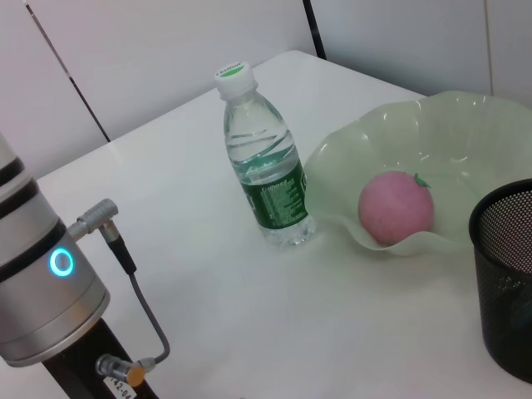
(1) Width across the bottle at (266, 165), please. A rough figure will do.
Solution: 6 centimeters
(2) What's nearer the camera in this picture, the pink peach at (397, 208) or the pale green fruit plate at (465, 140)?
Solution: the pink peach
